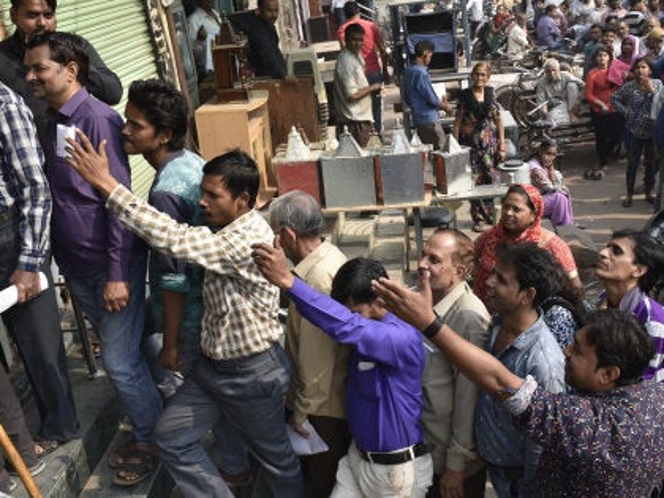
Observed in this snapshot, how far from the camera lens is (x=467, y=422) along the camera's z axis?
319cm

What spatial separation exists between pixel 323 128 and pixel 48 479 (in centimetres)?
577

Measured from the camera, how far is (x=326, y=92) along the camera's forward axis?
34.4 feet

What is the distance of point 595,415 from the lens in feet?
7.69

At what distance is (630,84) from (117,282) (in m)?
6.40

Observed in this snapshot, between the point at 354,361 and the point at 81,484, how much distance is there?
55.3 inches

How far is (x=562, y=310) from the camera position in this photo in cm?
324

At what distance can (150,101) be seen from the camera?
3.33 meters

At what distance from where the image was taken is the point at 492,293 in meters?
3.05

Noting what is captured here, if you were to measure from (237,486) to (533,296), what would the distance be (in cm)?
171

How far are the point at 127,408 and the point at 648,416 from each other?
2.20 meters

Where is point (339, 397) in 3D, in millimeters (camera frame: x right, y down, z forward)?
(29, 598, 3391)

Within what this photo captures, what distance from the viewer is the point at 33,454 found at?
3.54 metres

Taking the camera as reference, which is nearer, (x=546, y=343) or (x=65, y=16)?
(x=546, y=343)

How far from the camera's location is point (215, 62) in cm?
722

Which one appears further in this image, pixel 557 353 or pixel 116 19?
pixel 116 19

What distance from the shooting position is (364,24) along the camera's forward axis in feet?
34.4

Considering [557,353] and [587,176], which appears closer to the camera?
[557,353]

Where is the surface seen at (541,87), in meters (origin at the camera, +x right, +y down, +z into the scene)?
(2.59, -2.00, 10.26)

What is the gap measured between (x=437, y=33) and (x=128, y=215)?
8.41 meters

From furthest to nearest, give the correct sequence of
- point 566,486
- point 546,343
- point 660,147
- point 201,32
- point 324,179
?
1. point 201,32
2. point 660,147
3. point 324,179
4. point 546,343
5. point 566,486

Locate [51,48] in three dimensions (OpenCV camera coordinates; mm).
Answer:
(-1100, -789, 3391)

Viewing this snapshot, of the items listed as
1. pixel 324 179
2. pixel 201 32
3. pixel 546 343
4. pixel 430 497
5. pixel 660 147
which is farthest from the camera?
pixel 201 32
